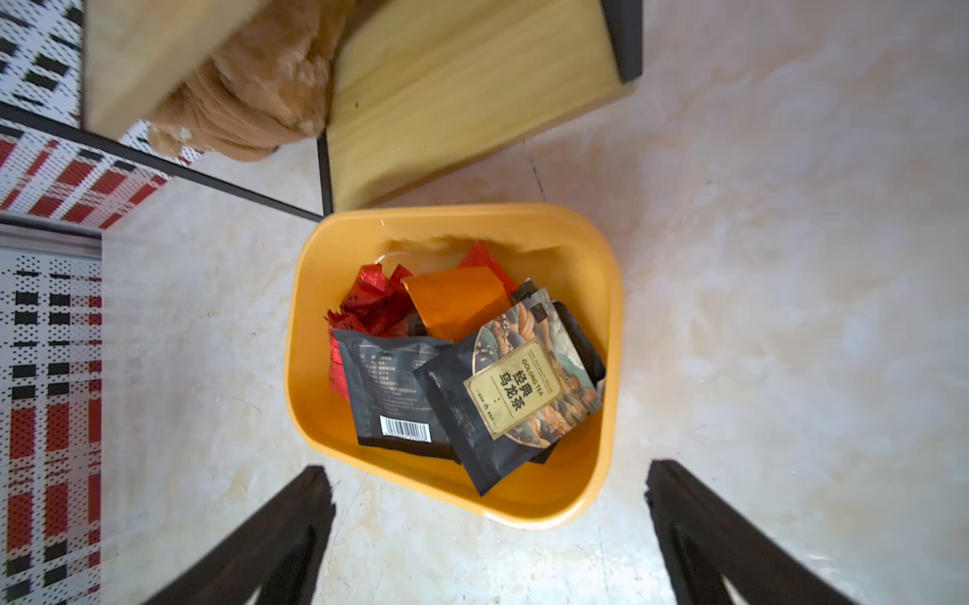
Question: What lateral and vertical jog brings the TCP onto the line toward the red sachet @ (479, 257)? In centimetres, please.
Answer: 0.7 left; 0.5 up

Question: Should the TCP slide left or right to align with the barcode tea bag @ (395, 421)?
Answer: left

Question: Estimate the straight-line distance from the gripper tips to the orange tea bag @ (459, 299). In centimetres, please. Leave out the unit.
Answer: 13.4

Question: How far away along the pointing direction is the barcode tea bag @ (395, 421) from the gripper fingertips? In centimetres, please. Leave out the unit.
Answer: 10.7

Question: What's the forward offset of the red sachet @ (479, 257) from the fingertips along the tool axis? In centimetres, please. Leave out the unit.
Answer: 16.6

